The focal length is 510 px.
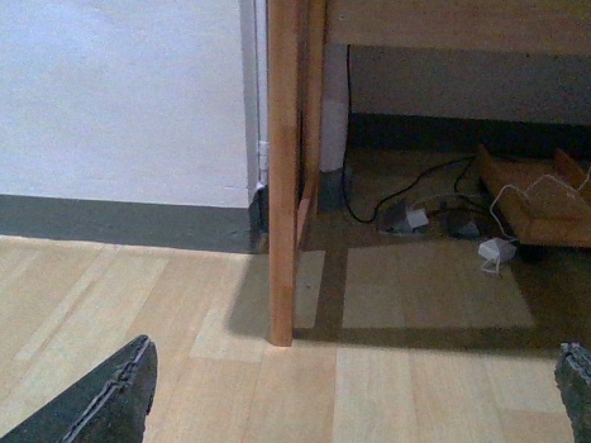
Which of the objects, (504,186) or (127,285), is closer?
(127,285)

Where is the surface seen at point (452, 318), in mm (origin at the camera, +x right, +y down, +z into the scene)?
(284, 175, 896)

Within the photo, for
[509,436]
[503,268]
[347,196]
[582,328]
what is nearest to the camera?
[509,436]

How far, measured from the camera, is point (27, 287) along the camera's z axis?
3.209 ft

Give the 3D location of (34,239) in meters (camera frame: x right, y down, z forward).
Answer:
(-0.582, 0.042, 1.141)

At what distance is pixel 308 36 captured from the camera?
1.000 m

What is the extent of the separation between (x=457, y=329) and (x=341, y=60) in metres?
0.625

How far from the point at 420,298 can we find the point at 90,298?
0.622m

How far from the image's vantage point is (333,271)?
102.2 cm

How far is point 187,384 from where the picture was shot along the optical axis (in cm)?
75.8

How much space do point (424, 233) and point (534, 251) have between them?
0.242 metres

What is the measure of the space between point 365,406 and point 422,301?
28.6cm

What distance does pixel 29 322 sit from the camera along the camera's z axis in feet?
2.919

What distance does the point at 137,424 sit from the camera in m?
0.089

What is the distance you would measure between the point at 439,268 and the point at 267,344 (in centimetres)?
41.0

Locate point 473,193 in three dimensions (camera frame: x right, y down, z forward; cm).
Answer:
(48.2, -7.6, 135.6)

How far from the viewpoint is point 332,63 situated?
1.115 meters

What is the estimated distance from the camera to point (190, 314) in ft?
2.969

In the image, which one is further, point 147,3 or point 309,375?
point 147,3

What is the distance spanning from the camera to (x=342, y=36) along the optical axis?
101.5 centimetres

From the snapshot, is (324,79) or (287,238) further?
(324,79)

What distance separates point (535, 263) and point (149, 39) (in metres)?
0.889

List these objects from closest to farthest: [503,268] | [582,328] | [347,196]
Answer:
[582,328], [503,268], [347,196]
